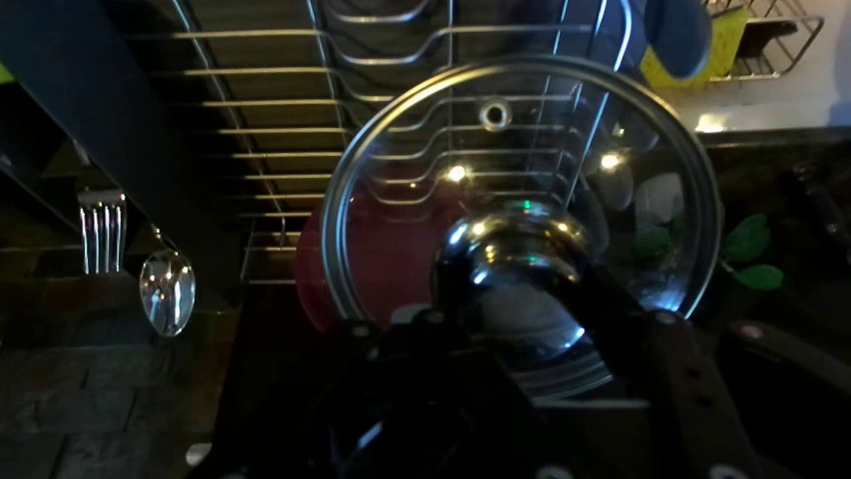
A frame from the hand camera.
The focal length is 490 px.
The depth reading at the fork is 0.315 metres.
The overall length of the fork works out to 0.054 metres.
